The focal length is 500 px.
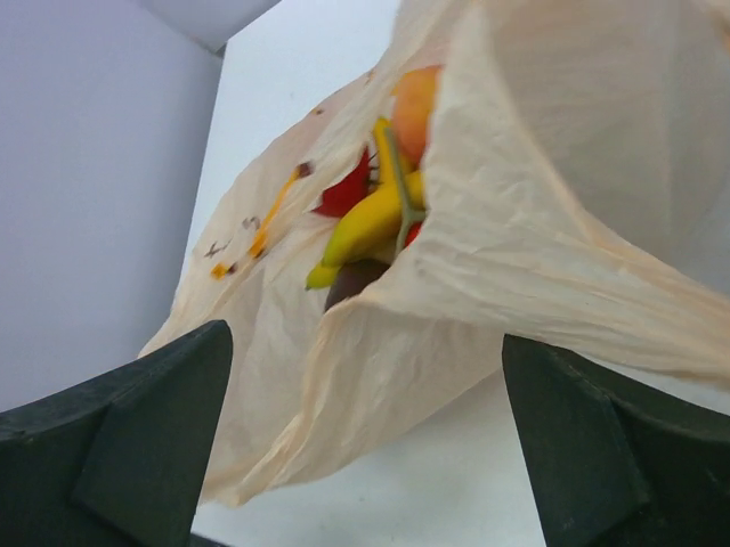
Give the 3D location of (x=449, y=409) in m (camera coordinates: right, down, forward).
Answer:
(0.061, 0.098, 0.355)

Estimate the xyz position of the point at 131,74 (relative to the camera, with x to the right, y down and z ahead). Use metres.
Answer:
(-0.344, -0.294, 0.733)

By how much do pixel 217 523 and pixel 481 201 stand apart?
0.484 meters

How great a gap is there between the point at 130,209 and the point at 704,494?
29.68 inches

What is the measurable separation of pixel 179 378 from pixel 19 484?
4.9 centimetres

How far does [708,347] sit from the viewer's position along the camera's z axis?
107 millimetres

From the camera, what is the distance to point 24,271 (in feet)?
1.961

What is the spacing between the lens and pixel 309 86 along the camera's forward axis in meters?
0.609

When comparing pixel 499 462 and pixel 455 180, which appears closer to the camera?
pixel 455 180

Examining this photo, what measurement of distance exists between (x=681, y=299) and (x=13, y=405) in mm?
677

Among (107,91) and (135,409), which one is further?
(107,91)

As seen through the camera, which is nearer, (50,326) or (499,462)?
(499,462)

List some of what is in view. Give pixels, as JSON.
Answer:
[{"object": "yellow banana", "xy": [364, 226]}, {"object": "red fruit", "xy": [347, 194]}, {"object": "peach-orange fruit", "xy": [414, 103]}, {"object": "dark fruit", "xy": [353, 283]}]

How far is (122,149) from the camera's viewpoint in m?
0.709

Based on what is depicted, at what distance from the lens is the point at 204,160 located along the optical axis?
29.48 inches

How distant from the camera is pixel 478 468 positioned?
1.078ft

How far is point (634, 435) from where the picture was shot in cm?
7.4

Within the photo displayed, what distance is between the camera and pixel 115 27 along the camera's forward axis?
72.5 centimetres
